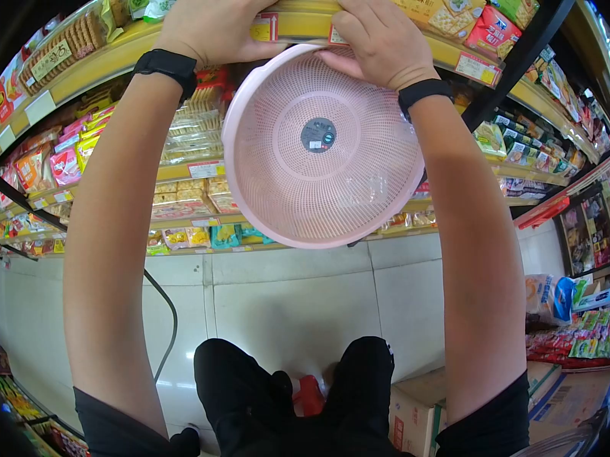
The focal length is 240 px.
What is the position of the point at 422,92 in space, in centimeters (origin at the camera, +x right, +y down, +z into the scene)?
(12.9, -15.0, 20.2)

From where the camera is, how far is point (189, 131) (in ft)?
1.062

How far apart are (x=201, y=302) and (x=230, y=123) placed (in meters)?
0.955

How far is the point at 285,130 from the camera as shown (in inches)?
13.91

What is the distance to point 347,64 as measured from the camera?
0.228m

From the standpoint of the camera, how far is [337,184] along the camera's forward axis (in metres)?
0.422

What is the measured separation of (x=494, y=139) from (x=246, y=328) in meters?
1.144

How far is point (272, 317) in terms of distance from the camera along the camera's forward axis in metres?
0.971

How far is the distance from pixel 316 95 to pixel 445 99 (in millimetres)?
210

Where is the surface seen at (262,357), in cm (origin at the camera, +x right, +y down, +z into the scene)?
(-19.2, 57.1, 91.6)

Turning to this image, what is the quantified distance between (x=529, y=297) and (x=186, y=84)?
1.625 m

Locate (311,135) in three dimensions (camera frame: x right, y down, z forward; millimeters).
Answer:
(10, -155, 370)

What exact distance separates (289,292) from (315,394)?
47.0 centimetres

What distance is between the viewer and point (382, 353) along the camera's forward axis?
60.5 centimetres

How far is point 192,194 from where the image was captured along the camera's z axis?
51.9 centimetres

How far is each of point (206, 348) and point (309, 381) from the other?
1.790 feet

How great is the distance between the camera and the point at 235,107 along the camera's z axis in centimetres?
22.4

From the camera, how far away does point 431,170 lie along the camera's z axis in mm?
202
